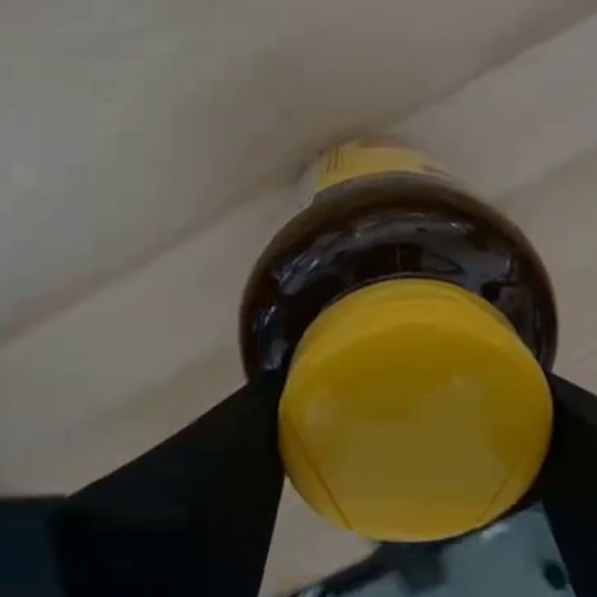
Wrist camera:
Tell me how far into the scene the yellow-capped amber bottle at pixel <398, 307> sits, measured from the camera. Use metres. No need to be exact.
Looks like 0.08 metres.
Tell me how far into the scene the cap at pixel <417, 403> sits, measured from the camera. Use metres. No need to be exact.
Looks like 0.08 metres.
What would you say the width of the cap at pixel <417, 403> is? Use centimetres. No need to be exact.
It's about 4 centimetres across.
